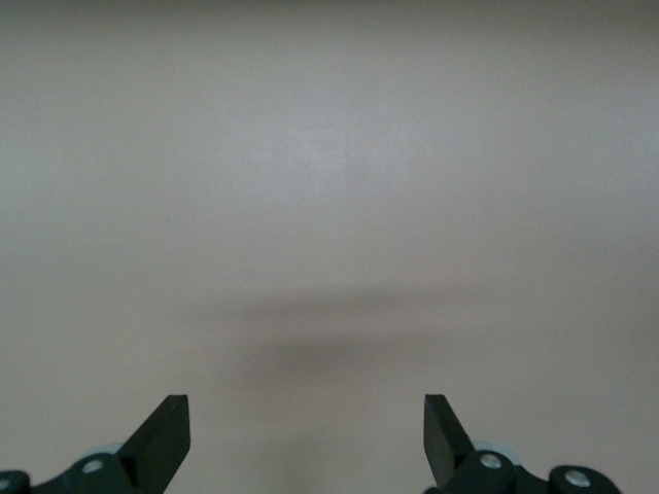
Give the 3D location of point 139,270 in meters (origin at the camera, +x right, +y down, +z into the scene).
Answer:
(-0.300, 0.029, 0.616)

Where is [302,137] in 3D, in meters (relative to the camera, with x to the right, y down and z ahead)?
(-0.045, -0.170, 0.594)

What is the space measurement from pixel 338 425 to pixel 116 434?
1.180 feet

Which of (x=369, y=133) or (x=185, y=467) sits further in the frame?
(x=185, y=467)

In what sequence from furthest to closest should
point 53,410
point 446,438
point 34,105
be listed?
point 53,410 > point 34,105 > point 446,438

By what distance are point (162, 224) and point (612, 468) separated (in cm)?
81.8

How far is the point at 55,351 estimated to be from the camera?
62.9 centimetres

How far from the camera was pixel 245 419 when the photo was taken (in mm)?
639

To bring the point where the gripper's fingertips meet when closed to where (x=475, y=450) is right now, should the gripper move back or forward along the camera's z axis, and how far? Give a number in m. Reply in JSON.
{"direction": "back", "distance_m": 0.049}

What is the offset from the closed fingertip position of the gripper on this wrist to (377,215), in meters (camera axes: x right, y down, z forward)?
(0.078, -0.117, 0.441)

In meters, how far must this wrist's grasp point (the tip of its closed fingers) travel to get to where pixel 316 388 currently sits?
0.49

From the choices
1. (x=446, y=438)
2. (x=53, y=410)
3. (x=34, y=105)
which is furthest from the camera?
(x=53, y=410)

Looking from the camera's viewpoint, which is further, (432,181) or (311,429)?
(311,429)

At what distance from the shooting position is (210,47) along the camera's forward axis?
58.1 cm

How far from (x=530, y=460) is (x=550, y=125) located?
53.2 centimetres

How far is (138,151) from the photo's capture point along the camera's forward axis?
0.60 metres

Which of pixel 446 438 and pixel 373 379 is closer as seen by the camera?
pixel 446 438

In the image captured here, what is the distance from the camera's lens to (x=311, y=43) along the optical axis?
1.902 ft

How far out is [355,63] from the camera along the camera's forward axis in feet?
1.91

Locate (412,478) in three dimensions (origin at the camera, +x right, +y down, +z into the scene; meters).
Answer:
(0.130, 0.371, 0.648)

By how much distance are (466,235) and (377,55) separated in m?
0.30

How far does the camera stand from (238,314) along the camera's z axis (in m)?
0.62

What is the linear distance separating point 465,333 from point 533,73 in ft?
1.32

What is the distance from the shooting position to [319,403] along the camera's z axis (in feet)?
2.09

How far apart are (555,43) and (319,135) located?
1.212 ft

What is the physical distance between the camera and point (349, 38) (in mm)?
579

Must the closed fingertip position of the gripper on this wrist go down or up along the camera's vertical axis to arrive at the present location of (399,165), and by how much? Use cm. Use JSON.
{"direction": "up", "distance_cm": 19.2}
